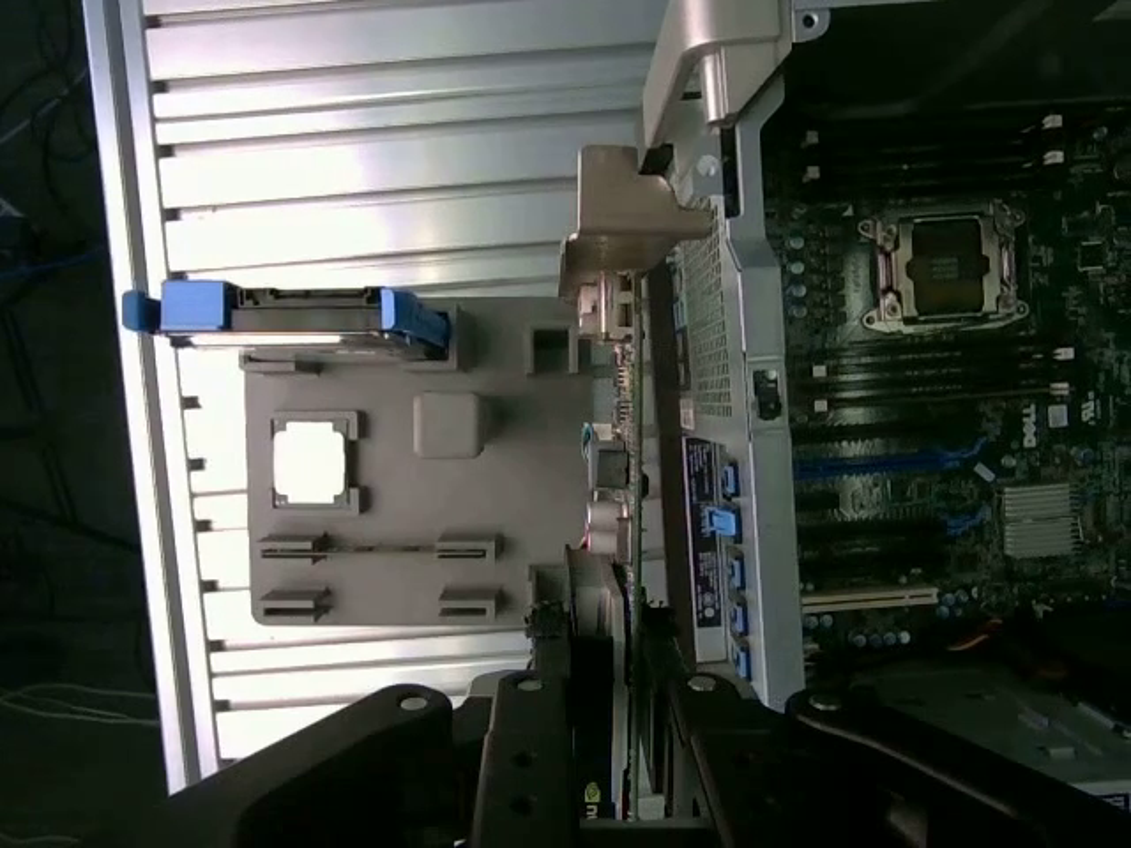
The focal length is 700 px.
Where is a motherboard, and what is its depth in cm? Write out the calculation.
Position in the image: (951, 248)
Edges: (947, 117), (963, 649)
Span in pixels = sqrt((963 - 947)^2 + (649 - 117)^2) = 532 px
Actual span: about 31.5 cm
Depth = focal length * actual span / span in pixels = 700 * 31.5 / 532 = 41.4 cm
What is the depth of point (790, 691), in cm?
28.1
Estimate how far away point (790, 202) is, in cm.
41.6
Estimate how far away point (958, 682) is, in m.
0.392
